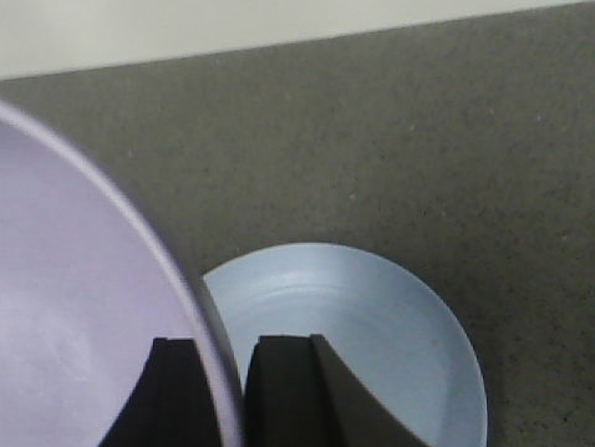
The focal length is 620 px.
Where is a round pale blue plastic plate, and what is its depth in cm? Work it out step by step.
Pixel: (382, 319)
Edge pixels: (206, 275), (483, 390)
Apparent size = sqrt((483 - 206)**2 + (390 - 275)**2) = 300 px
Real size ~ 18.7 cm
Depth = focal length * real size / apparent size = 620 * 18.7 / 300 = 38.6 cm
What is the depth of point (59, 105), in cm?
70.7
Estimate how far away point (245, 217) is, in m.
0.495
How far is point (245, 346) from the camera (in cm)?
40.7
